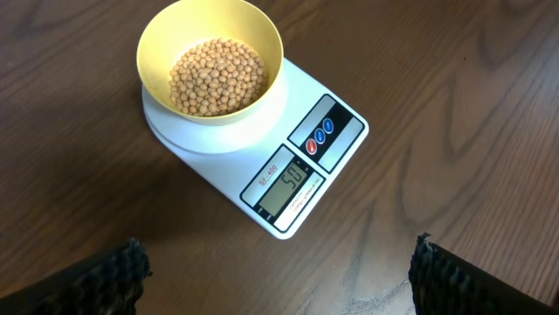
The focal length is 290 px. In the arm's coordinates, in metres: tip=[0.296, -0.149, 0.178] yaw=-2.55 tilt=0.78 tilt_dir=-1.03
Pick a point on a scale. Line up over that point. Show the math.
Scale: at (300, 171)
Where the gripper would land: (270, 255)
Error right in the picture ≈ 0.027 m
Error up in the picture ≈ 0.080 m
Picture right, in the arm's axes = (cos(yaw), sin(yaw)) = (cos(-2.55), sin(-2.55)) = (-0.830, -0.558)
Picture up, in the arm's axes = (-sin(yaw), cos(yaw)) = (0.558, -0.830)
Move = error right × picture right + error up × picture up = 0.027 × (-0.830, -0.558) + 0.080 × (0.558, -0.830) = (0.022, -0.081) m
Target = tip + move = (0.296, -0.149) + (0.022, -0.081) = (0.318, -0.230) m
Length of the move = √(0.022² + (-0.081)²) = 0.084 m
Lined up before the move (within 0.02 m)? 0.084 ≥ 0.02, so no
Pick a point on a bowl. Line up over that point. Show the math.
Bowl: at (258, 35)
Where the gripper would land: (270, 255)
Error right in the picture ≈ -0.017 m
Error up in the picture ≈ 0.195 m
Picture right, in the arm's axes = (cos(yaw), sin(yaw)) = (cos(-2.55), sin(-2.55)) = (-0.830, -0.558)
Picture up, in the arm's axes = (-sin(yaw), cos(yaw)) = (0.558, -0.830)
Move = error right × picture right + error up × picture up = -0.017 × (-0.830, -0.558) + 0.195 × (0.558, -0.830) = (0.123, -0.152) m
Target = tip + move = (0.296, -0.149) + (0.123, -0.152) = (0.419, -0.301) m
Length of the move = √(0.123² + (-0.152)²) = 0.196 m
Lined up before the move (within 0.02 m)? 0.196 ≥ 0.02, so no
